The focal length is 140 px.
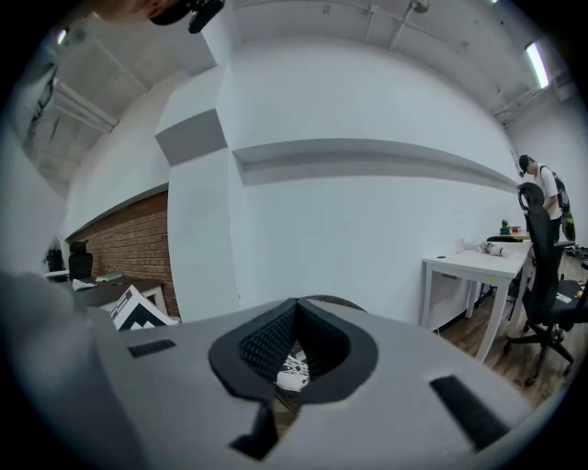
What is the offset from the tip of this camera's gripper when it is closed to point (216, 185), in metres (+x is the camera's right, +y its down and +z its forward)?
(-0.384, -0.281, 0.514)

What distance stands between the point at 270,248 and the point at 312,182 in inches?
18.25

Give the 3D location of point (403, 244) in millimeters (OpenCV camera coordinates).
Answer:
(708, 86, 764)

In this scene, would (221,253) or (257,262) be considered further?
(257,262)

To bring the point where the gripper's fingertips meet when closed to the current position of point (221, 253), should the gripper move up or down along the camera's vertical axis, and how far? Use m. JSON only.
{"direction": "down", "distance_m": 0.052}

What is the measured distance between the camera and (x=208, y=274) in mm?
601

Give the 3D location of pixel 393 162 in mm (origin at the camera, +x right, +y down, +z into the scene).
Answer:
(693, -481, 793)

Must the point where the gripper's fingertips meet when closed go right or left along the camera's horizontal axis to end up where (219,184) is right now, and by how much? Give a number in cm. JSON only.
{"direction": "left", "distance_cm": 36.8}

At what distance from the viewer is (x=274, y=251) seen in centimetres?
78.4

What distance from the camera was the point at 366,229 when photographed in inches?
30.57

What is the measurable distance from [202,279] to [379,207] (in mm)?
1081

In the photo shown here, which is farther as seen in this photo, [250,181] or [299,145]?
[250,181]

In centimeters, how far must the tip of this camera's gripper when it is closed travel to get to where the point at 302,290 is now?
72.4

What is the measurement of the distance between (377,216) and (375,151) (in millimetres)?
431

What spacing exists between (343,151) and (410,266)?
2.863 ft

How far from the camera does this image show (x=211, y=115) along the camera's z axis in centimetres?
49.4

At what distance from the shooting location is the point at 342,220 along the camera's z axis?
0.783 metres

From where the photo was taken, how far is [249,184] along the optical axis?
2.653ft

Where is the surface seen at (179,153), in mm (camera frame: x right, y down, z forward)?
(-666, -450, 602)

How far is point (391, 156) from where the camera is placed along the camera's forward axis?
79.6 cm

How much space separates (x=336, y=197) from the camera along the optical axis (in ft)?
2.594

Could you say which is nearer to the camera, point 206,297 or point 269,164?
point 206,297

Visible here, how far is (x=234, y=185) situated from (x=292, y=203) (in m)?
0.336

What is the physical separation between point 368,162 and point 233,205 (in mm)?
868

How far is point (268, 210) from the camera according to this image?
797 mm
